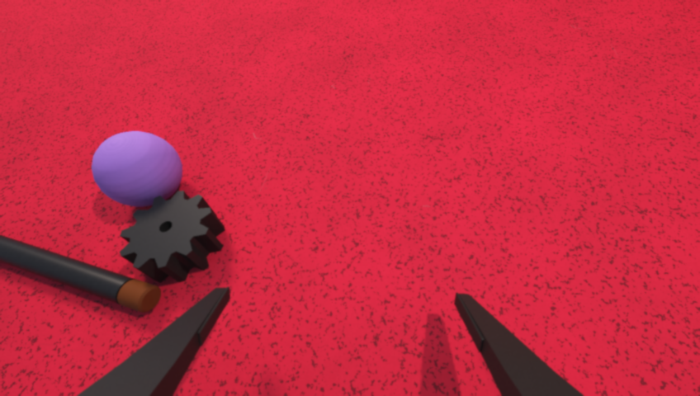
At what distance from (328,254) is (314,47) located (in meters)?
0.211

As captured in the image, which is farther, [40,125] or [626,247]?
[40,125]

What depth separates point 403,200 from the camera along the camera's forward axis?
177mm

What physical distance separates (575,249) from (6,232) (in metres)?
0.319

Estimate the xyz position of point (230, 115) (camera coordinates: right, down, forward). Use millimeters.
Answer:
(-91, -63, 235)

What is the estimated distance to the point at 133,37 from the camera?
323 mm

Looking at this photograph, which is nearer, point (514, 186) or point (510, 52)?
point (514, 186)

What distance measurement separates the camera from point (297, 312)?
14.4cm

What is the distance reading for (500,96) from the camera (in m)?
0.225

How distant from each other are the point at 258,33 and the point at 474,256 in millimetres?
292

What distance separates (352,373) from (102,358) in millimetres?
112

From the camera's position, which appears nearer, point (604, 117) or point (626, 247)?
point (626, 247)

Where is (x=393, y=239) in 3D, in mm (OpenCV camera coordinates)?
(23, 22, 163)

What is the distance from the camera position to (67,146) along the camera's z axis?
0.227m

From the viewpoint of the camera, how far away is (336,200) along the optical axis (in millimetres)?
181

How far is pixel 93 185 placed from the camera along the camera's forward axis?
0.662 feet

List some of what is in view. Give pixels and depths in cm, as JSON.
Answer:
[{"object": "ball", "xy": [136, 168], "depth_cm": 15.8}, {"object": "marker", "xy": [80, 275], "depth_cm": 15.0}, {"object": "gear", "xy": [176, 242], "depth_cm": 14.9}]

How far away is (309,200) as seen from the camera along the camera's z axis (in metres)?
0.182
